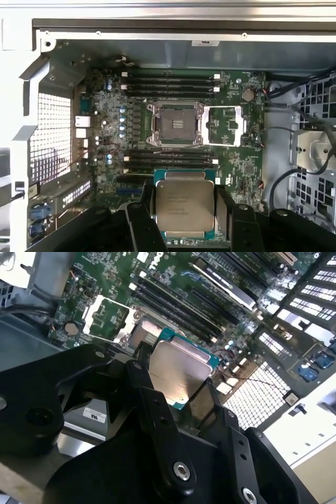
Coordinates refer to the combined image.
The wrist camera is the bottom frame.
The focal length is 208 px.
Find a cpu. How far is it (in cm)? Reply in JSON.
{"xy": [178, 370], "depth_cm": 14.0}
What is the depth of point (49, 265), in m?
0.295
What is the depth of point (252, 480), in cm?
7.3
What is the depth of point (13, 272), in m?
0.212
